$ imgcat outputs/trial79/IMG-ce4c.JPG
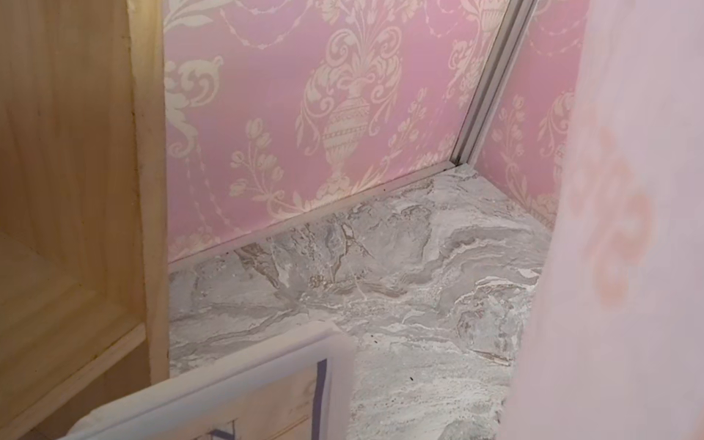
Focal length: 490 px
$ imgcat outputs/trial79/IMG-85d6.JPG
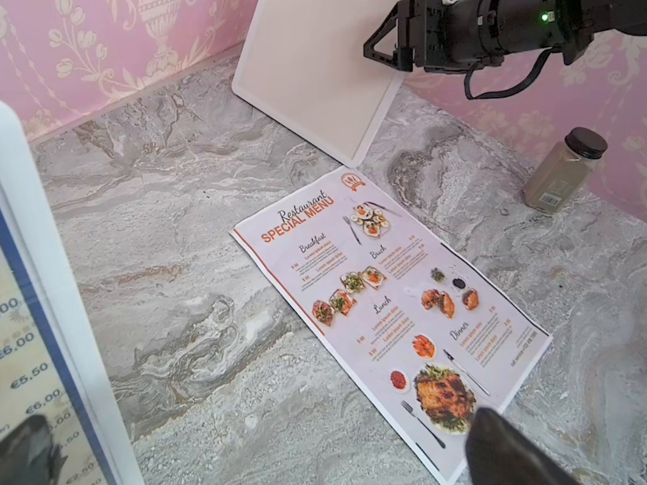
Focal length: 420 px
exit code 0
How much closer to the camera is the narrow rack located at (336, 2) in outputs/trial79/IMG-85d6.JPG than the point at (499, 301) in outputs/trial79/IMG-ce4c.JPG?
6.2 inches

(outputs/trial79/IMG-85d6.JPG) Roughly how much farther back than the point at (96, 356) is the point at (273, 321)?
Around 9.7 inches

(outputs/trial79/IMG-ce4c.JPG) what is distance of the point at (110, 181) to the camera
Around 10.0 inches

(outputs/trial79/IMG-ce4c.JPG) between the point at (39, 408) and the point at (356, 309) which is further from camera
The point at (356, 309)

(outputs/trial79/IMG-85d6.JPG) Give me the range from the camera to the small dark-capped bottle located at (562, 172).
Around 23.1 inches

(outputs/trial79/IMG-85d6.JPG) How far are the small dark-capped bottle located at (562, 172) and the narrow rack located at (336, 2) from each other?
Around 13.9 inches

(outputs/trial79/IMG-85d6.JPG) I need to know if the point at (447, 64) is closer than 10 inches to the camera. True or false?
False

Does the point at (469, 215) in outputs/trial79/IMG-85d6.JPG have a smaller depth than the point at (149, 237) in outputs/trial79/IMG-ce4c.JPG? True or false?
False

